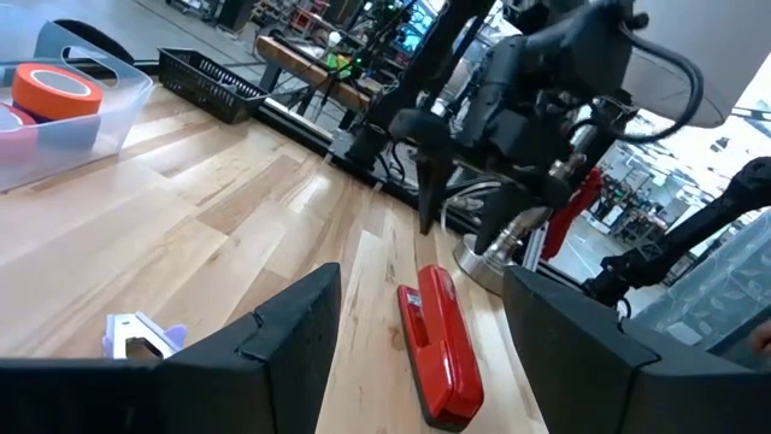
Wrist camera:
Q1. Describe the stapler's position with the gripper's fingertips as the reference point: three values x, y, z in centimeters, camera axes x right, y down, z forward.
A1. 3.7, 9.9, 24.6

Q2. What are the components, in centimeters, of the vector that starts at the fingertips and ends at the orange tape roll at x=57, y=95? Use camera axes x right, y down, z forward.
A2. -30.1, -12.9, 23.0

